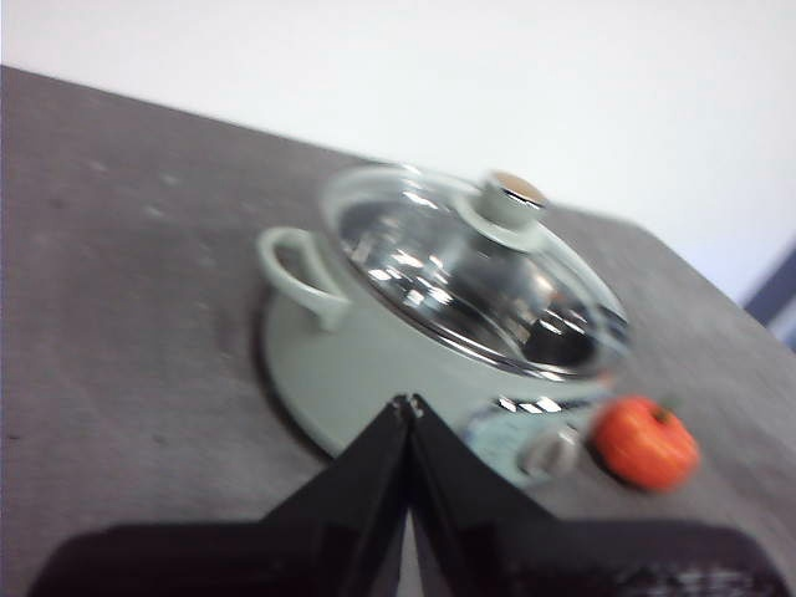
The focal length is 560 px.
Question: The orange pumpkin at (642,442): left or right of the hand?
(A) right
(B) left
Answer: (A) right

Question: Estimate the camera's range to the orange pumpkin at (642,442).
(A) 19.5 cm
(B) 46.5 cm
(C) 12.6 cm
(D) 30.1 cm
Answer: (B) 46.5 cm

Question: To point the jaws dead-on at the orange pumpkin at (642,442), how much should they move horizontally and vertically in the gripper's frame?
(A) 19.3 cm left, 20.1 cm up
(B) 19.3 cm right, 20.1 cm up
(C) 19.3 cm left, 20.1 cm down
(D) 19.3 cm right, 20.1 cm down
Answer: (D) 19.3 cm right, 20.1 cm down

